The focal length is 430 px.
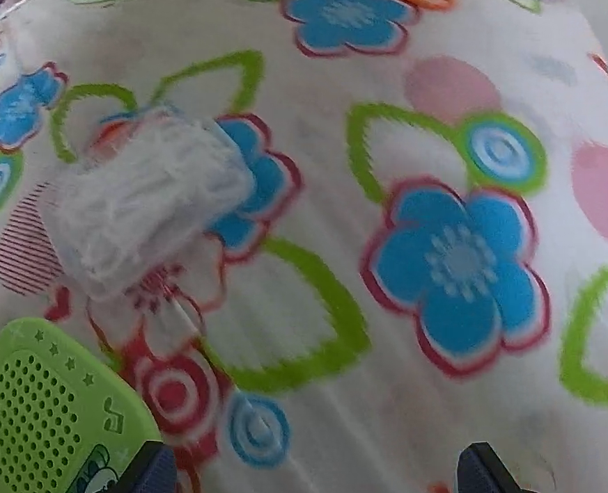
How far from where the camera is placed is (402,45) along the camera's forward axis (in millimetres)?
224

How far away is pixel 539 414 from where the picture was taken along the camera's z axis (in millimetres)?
138

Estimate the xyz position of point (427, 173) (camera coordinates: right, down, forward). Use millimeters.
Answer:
(54, -34, 185)

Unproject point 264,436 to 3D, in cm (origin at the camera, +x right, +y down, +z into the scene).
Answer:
(-1.5, 6.8, 14.3)

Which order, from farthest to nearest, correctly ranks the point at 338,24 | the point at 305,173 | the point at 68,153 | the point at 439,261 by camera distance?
the point at 338,24 > the point at 68,153 > the point at 305,173 > the point at 439,261

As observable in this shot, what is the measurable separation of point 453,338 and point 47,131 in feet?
0.815

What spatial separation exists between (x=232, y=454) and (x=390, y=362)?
6.8cm

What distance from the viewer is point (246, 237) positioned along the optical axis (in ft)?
0.583

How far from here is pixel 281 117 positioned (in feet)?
0.670

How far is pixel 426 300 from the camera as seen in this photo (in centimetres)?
16.1

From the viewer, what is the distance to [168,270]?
0.175 meters

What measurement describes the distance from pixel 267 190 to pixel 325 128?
43 millimetres

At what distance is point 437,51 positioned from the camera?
221 millimetres

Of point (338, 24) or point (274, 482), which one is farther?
point (338, 24)

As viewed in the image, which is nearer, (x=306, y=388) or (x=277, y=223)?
(x=306, y=388)

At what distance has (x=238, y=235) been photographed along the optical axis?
0.178m

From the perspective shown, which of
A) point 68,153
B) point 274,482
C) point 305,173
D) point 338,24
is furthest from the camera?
point 338,24

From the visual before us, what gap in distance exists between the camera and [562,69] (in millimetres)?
217

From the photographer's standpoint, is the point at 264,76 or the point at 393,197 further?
the point at 264,76

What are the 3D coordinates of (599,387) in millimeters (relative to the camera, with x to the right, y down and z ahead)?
(123, 52, 140)

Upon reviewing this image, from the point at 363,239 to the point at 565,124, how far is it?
138 mm

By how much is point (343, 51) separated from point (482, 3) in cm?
11.9

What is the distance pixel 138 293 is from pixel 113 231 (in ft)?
0.095
